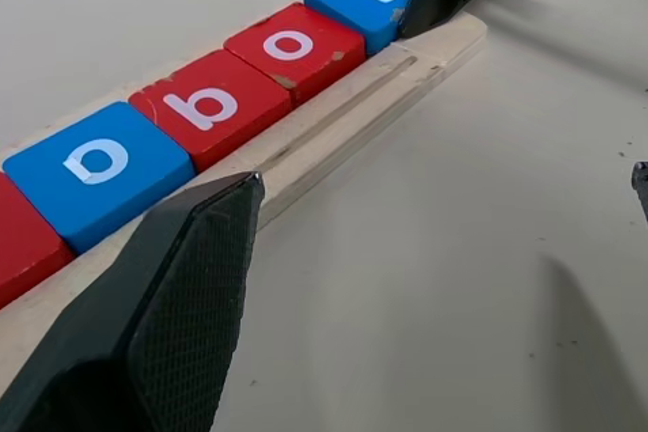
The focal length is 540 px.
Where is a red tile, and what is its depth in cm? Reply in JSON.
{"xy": [218, 102], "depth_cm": 13.9}
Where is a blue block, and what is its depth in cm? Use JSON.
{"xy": [91, 177], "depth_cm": 11.9}
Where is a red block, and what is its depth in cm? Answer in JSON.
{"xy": [302, 48], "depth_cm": 15.5}
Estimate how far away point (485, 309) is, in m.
0.11
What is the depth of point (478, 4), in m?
0.19
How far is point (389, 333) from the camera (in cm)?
10.8
